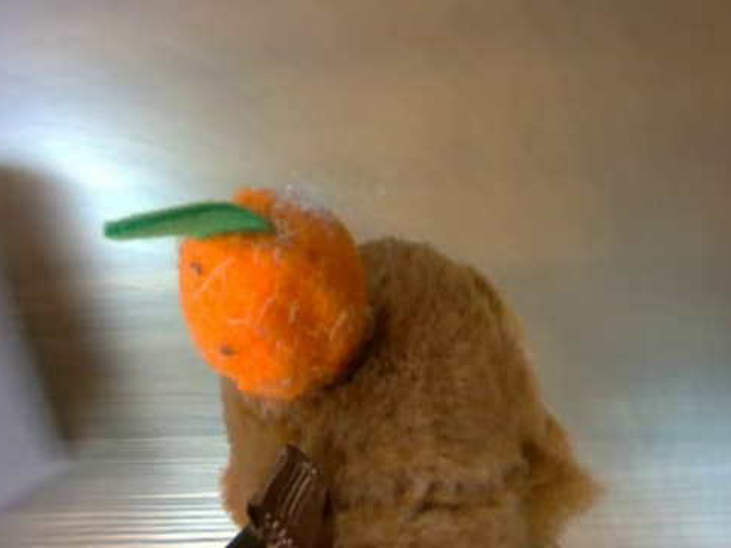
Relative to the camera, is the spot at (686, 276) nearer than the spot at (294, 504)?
no

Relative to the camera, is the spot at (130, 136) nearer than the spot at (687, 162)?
no

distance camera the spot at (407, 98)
24.3 cm

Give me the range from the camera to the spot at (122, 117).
27.0 cm

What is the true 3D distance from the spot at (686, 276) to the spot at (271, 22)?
24.1 cm

